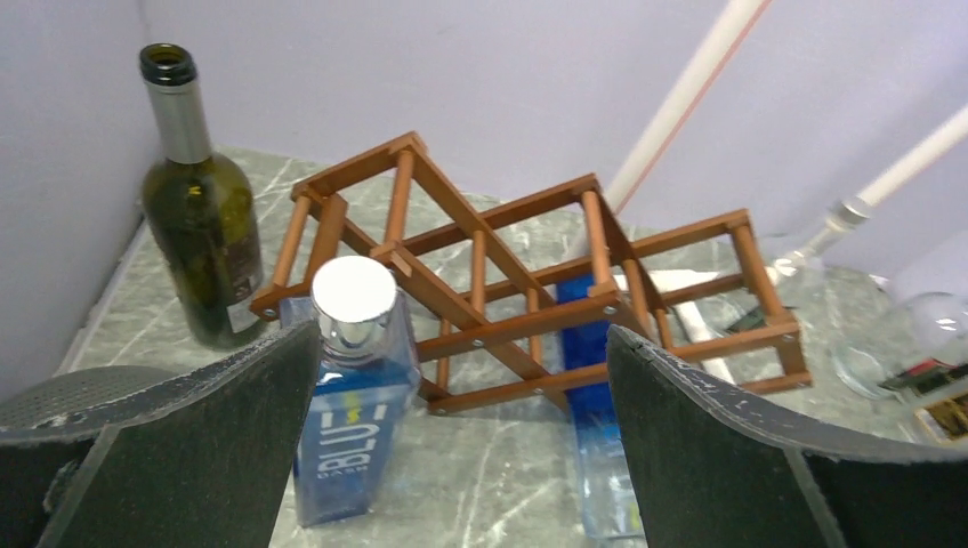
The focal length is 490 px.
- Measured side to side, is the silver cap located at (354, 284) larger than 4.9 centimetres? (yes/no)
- no
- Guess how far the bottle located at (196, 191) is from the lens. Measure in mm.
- It's 338 millimetres away.
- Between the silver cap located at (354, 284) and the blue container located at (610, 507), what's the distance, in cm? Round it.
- The distance is about 33 centimetres.
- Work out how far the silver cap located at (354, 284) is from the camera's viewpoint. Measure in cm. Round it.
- Approximately 20 centimetres.
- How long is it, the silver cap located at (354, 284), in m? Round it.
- I'd put the silver cap located at (354, 284) at 0.04 metres.
